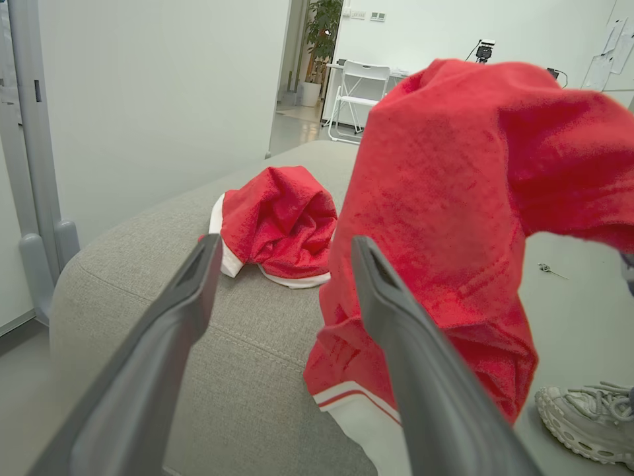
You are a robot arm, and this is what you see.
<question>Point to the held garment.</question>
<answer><481, 185></answer>
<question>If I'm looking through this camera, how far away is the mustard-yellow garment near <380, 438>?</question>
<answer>Not visible.</answer>
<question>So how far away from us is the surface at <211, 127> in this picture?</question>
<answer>Approximately 953 mm.</answer>
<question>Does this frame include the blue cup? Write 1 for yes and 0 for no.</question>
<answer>0</answer>
